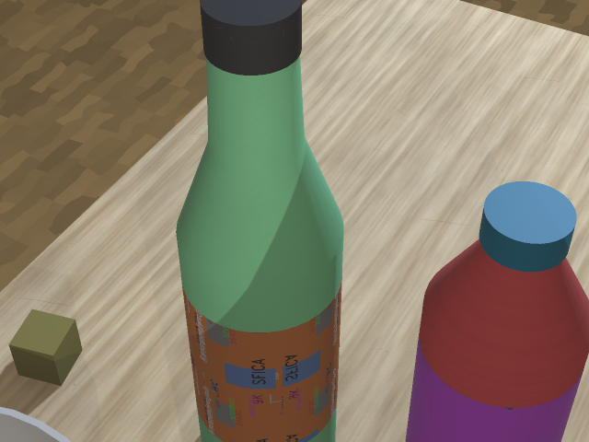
Find the depth of the surface at <179, 392>. Tell me briefly. -> That's 18.6 in.
Looking at this photo, what's the depth of the bottle at <260, 239>? Tell me briefly. -> It's 12.9 in away.
distance from the cube at <46, 347> to the surface at <569, 193>? Tell me briefly. -> Around 12.0 in, point to point.
Which is the closer of the two, the surface at <569, 193> or the cube at <46, 347>? Tell me briefly. -> That's the cube at <46, 347>.
